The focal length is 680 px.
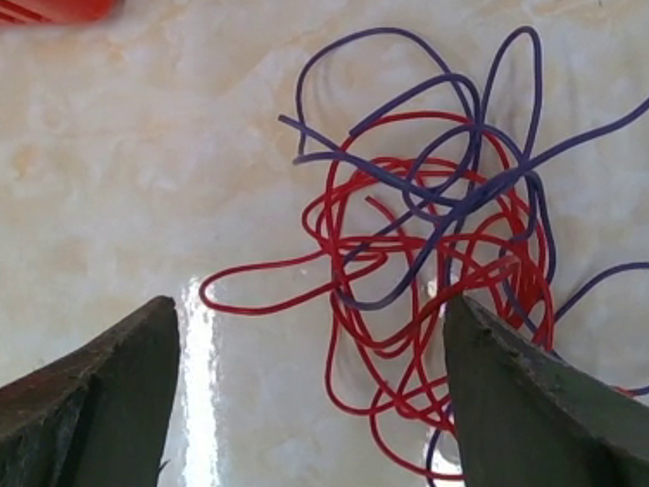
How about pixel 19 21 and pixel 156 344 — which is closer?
pixel 156 344

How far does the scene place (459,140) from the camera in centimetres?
21.8

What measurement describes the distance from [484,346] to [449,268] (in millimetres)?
102

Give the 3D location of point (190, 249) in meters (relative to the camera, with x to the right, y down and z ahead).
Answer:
(-0.049, 0.002, 0.250)

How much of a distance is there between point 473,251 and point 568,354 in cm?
4.2

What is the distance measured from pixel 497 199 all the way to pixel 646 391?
0.069 m

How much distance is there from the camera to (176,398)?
247 millimetres

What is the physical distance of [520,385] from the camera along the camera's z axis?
0.313ft

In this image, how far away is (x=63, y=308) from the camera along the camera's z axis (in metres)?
0.268

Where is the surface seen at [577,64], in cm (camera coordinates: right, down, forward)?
(7.9, -5.6, 20.7)

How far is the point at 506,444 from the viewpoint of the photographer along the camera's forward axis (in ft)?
0.332

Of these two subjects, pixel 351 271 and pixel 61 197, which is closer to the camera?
pixel 351 271

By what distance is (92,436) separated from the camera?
9.1 centimetres

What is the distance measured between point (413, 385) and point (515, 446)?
0.122 meters

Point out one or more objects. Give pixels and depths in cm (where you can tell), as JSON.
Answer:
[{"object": "cables", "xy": [434, 215]}, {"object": "counter", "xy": [4, 180], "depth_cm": 28.4}]

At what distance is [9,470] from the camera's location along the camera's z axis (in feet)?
0.222

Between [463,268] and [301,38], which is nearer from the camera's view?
[463,268]

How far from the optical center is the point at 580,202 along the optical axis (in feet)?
0.669
